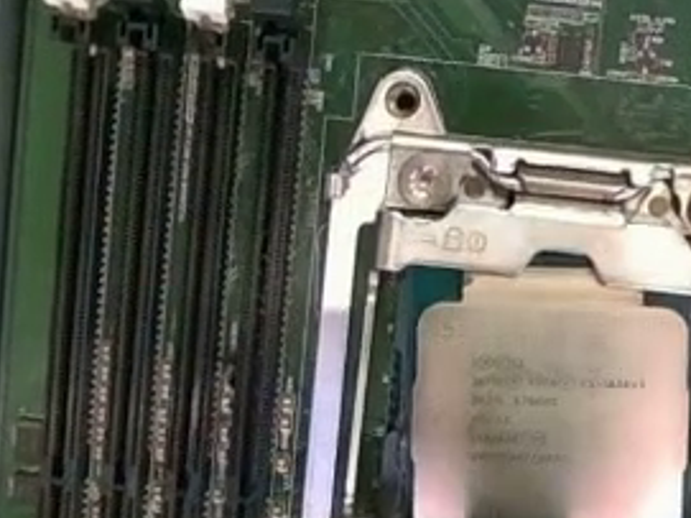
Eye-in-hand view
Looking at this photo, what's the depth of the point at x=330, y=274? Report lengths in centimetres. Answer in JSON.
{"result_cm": 16.6}
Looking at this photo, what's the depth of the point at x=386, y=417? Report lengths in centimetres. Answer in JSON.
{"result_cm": 16.7}
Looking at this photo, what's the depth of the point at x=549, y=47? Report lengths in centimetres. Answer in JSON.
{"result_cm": 16.0}
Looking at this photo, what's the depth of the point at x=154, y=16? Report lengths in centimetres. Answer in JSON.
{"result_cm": 15.2}
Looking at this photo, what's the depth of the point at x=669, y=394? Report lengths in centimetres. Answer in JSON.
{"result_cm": 15.6}
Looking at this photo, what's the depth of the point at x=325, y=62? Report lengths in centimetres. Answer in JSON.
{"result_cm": 16.4}
